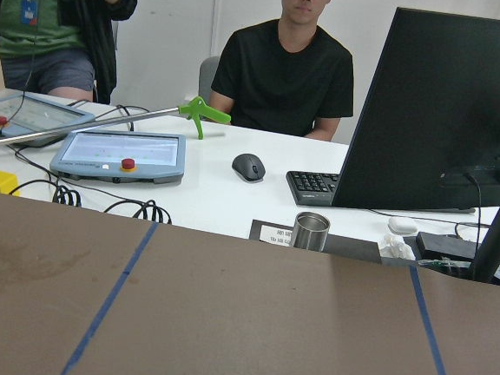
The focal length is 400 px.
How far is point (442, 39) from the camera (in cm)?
53.3
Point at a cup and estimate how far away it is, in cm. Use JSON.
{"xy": [310, 231], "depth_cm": 63.4}
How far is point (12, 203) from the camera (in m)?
0.63
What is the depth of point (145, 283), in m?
0.52
